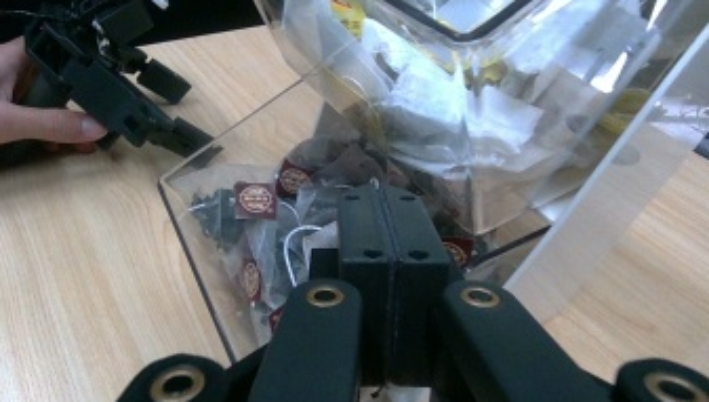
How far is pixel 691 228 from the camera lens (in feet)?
1.25

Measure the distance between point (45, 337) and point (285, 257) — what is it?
0.456 feet

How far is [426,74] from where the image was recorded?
0.443ft

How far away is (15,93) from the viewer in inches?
11.37

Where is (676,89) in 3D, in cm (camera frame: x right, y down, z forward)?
(9.4, -3.3, 13.9)

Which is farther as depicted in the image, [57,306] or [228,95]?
[228,95]

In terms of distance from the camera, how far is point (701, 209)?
15.83 inches

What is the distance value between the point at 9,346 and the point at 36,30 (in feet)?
0.62

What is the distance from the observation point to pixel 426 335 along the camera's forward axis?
0.274 feet

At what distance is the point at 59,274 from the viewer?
0.26 meters

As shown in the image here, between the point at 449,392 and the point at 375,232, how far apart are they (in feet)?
0.10

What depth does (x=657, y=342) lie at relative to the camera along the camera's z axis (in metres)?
0.29

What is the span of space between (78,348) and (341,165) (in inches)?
6.54

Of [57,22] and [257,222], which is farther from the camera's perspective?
[57,22]

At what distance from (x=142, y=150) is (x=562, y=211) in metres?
0.31

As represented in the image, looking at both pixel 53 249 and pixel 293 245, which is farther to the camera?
pixel 53 249

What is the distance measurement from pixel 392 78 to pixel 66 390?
21.2cm

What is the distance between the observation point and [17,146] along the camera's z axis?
30.2cm

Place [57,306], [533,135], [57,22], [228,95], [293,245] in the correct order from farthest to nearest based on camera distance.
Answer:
[228,95] → [57,22] → [57,306] → [293,245] → [533,135]

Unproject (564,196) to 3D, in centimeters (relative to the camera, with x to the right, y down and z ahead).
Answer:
(7.3, -0.1, 16.4)

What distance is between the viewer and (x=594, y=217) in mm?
181

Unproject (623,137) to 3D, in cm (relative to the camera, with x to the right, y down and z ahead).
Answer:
(8.2, -1.9, 14.4)

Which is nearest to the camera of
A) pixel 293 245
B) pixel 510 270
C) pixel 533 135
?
pixel 533 135
